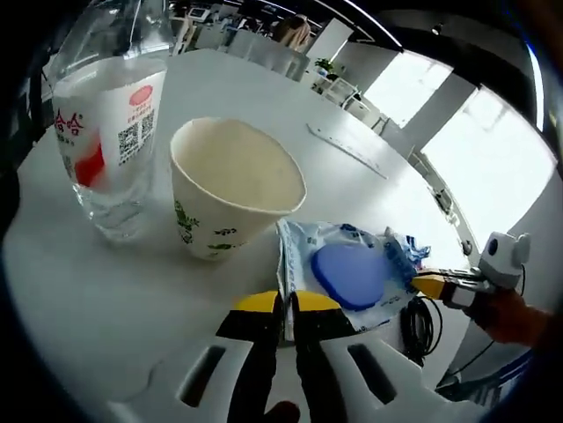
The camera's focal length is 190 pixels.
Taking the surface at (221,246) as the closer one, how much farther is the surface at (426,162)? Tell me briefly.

202.1cm behind.

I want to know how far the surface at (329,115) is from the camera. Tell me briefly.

Estimated at 57.0cm.

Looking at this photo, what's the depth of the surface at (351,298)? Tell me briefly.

Looks like 15.2cm.

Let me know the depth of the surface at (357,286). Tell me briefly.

Approximately 16.3cm.

